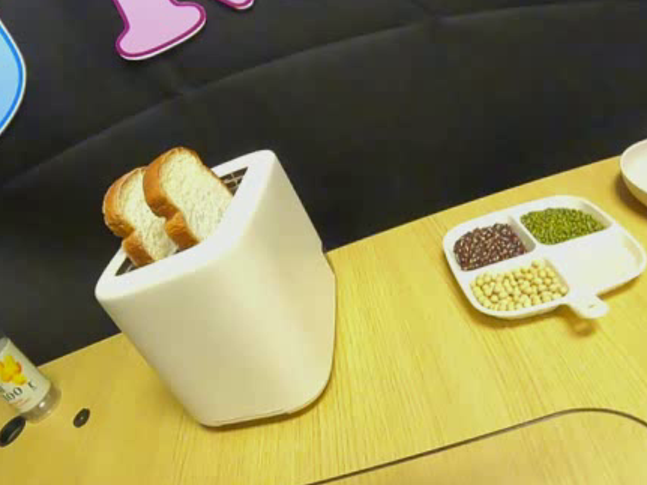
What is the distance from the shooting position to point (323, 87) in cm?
58.4

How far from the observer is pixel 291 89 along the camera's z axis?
57.9 centimetres

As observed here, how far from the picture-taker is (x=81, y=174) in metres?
0.564

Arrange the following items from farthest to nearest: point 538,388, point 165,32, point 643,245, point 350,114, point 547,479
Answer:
point 350,114, point 165,32, point 643,245, point 538,388, point 547,479

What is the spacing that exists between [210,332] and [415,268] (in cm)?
24.5

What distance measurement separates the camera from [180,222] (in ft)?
1.037

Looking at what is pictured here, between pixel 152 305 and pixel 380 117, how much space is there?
0.432 m

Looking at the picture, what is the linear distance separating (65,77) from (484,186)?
587 mm

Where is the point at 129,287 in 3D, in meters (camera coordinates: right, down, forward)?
(-0.128, 0.031, 0.299)

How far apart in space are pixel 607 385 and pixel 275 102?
49.8 cm

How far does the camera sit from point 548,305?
0.342 m

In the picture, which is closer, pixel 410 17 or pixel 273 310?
pixel 273 310

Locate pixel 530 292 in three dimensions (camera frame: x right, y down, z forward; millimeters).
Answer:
(169, 39, 366)

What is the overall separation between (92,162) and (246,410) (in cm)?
41.5

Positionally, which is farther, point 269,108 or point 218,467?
point 269,108

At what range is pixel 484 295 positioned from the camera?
15.23 inches

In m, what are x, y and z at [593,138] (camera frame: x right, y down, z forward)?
(0.433, -0.210, 0.678)

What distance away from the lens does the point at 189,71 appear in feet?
1.786

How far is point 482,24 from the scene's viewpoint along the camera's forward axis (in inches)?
22.89

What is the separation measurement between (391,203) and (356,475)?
17.89 inches

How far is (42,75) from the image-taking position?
0.498m

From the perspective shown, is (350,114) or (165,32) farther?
(350,114)

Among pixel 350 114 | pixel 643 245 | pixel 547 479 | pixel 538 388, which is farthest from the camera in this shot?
pixel 350 114
